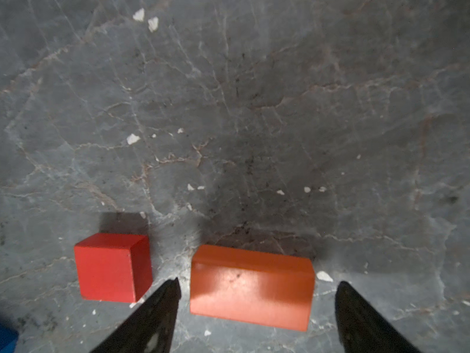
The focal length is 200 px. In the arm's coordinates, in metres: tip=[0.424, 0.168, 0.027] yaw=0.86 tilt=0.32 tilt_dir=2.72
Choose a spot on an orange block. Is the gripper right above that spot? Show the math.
Orange block: at (254, 287)
Where the gripper would land: (254, 288)
Offset right in the image ≈ 0.001 m
Offset up in the image ≈ 0.001 m
Image right, in the arm's axes = (cos(yaw), sin(yaw)) = (cos(0.86), sin(0.86)) = (0.652, 0.758)
Image up, in the arm's axes = (-sin(yaw), cos(yaw)) = (-0.758, 0.652)
Move = offset right × image right + offset up × image up = 0.001 × (0.652, 0.758) + 0.001 × (-0.758, 0.652) = (0.000, 0.001) m
Target = tip + move = (0.424, 0.168) + (0.000, 0.001) = (0.424, 0.169) m
Distance to move = √(0.000² + 0.001²) = 0.001 m
Lined up (within 0.02 m)? 0.001 < 0.02, so yes
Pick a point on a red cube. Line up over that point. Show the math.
Red cube: at (113, 261)
Where the gripper would land: (254, 288)
Offset right in the image ≈ -0.069 m
Offset up in the image ≈ 0.010 m
Image right, in the arm's axes = (cos(yaw), sin(yaw)) = (cos(0.86), sin(0.86)) = (0.652, 0.758)
Image up, in the arm's axes = (-sin(yaw), cos(yaw)) = (-0.758, 0.652)
Move = offset right × image right + offset up × image up = -0.069 × (0.652, 0.758) + 0.010 × (-0.758, 0.652) = (-0.053, -0.046) m
Target = tip + move = (0.424, 0.168) + (-0.053, -0.046) = (0.371, 0.122) m
Distance to move = √((-0.053)² + (-0.046)²) = 0.070 m
Lined up already (within 0.02 m)? 0.070 ≥ 0.02, so no
